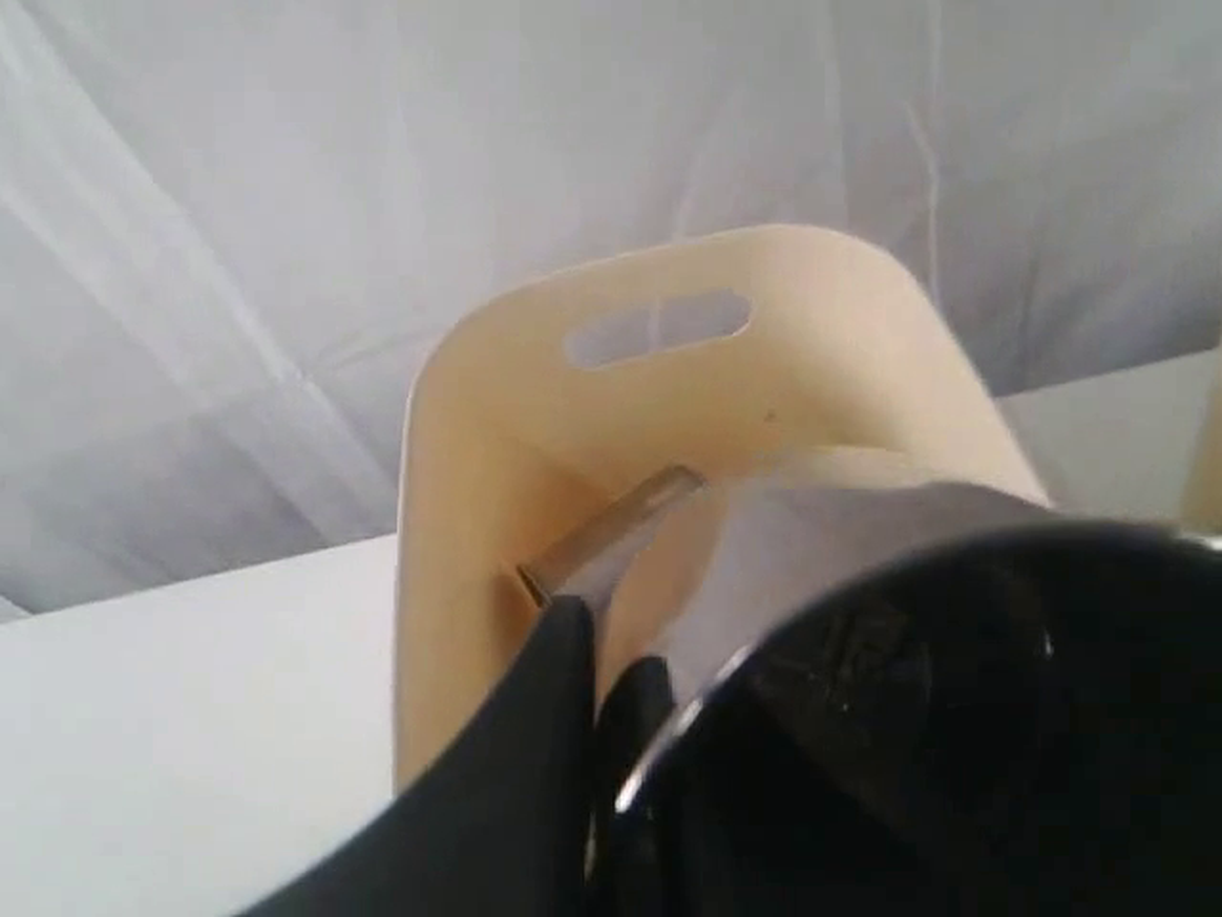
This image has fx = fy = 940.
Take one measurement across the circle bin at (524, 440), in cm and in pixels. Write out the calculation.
True span ≈ 18.4 cm
Edges: (400, 564), (943, 324)
Span in pixels = √((943 - 400)² + (564 - 324)²) = 594 px
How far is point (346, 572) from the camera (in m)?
0.469
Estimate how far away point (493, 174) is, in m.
0.403
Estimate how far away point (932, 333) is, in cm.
30.0
